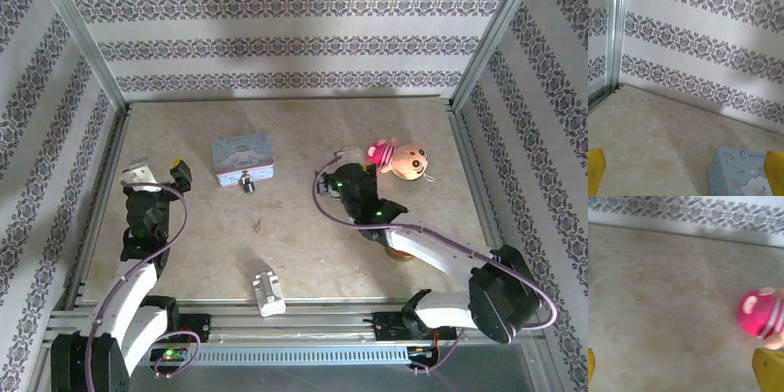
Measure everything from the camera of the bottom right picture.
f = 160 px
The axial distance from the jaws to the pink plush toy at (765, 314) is 0.15 metres.
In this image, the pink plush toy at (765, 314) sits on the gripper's right.
